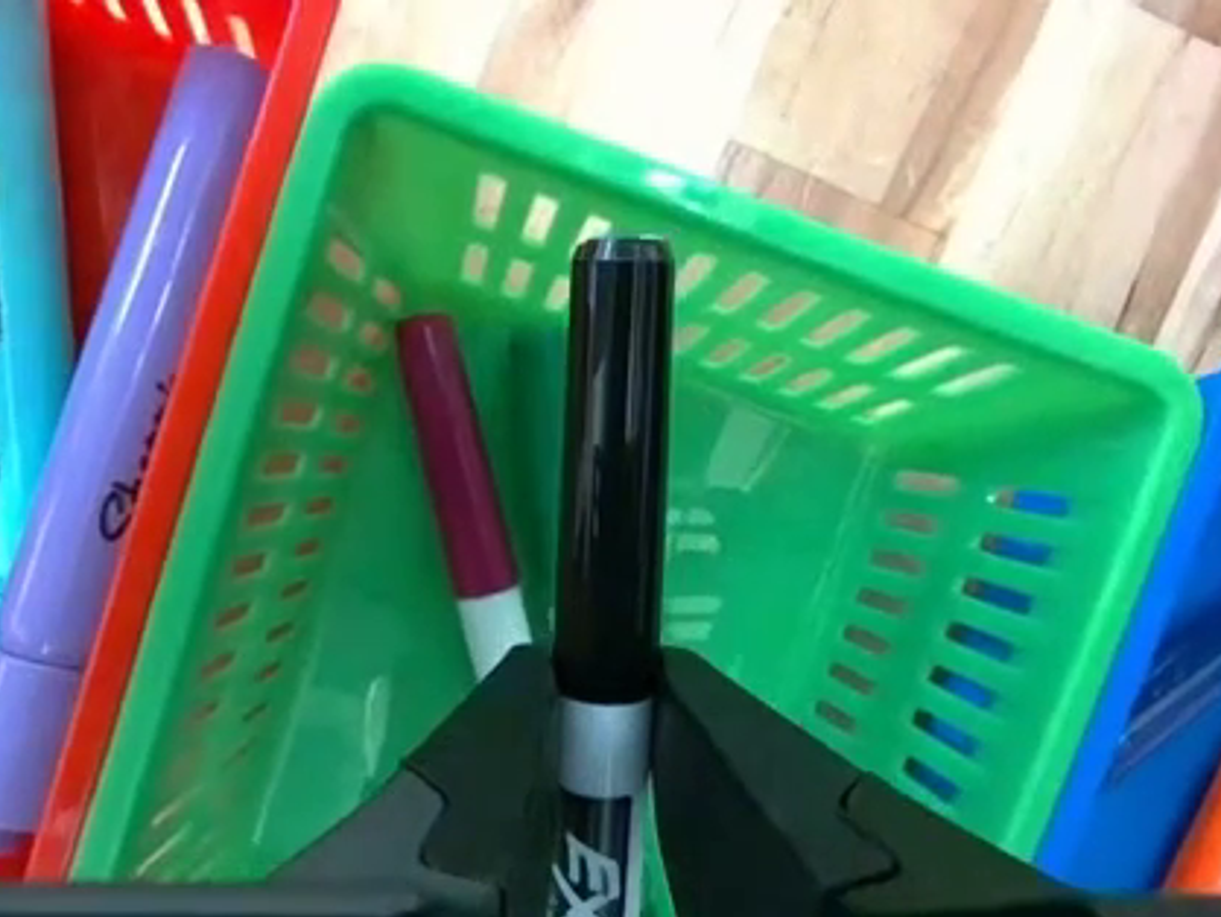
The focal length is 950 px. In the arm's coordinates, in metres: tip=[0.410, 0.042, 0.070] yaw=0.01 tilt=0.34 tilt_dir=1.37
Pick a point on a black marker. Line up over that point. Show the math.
Black marker: pixel (611, 497)
Spot straight below the gripper: (618, 700)
Error right in the picture ≈ -0.003 m
Error up in the picture ≈ 0.023 m
Picture right, in the arm's axes = (cos(yaw), sin(yaw)) = (cos(0.01), sin(0.01)) = (1.000, 0.010)
Picture up, in the arm's axes = (-sin(yaw), cos(yaw)) = (-0.010, 1.000)
Move = error right · picture right + error up · picture up = -0.003 · (1.000, 0.010) + 0.023 · (-0.010, 1.000) = (-0.003, 0.023) m
Target = tip + move = (0.410, 0.042) + (-0.003, 0.023) = (0.407, 0.065) m
Distance to move = √((-0.003)² + 0.023²) = 0.023 m
Already lined up (within 0.02 m)? 0.023 ≥ 0.02, so no
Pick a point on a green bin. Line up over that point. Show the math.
Green bin: pixel (962, 471)
Spot straight below the gripper: (618, 700)
Error right in the picture ≈ 0.059 m
Error up in the picture ≈ 0.028 m
Picture right, in the arm's axes = (cos(yaw), sin(yaw)) = (cos(0.01), sin(0.01)) = (1.000, 0.010)
Picture up, in the arm's axes = (-sin(yaw), cos(yaw)) = (-0.010, 1.000)
Move = error right · picture right + error up · picture up = 0.059 · (1.000, 0.010) + 0.028 · (-0.010, 1.000) = (0.059, 0.029) m
Target = tip + move = (0.410, 0.042) + (0.059, 0.029) = (0.469, 0.071) m
Distance to move = √(0.059² + 0.029²) = 0.066 m
Already lined up (within 0.02 m)? 0.066 ≥ 0.02, so no
